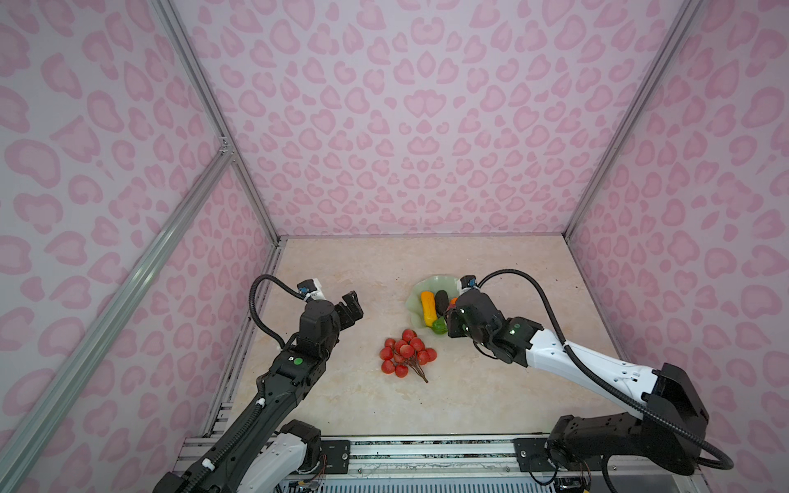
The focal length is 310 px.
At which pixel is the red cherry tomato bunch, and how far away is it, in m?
(397, 356), 0.878 m
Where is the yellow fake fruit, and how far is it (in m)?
(430, 313), 0.959 m
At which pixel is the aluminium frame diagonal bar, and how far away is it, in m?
(224, 154), 0.914 m
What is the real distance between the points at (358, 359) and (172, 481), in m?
0.541
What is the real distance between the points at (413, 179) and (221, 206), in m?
0.617
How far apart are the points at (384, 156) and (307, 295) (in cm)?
56.5
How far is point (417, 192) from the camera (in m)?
1.118
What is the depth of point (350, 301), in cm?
72.4
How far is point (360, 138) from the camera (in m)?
0.967
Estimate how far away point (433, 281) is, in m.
1.023
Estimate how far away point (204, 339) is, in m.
0.860
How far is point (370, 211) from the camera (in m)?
1.182
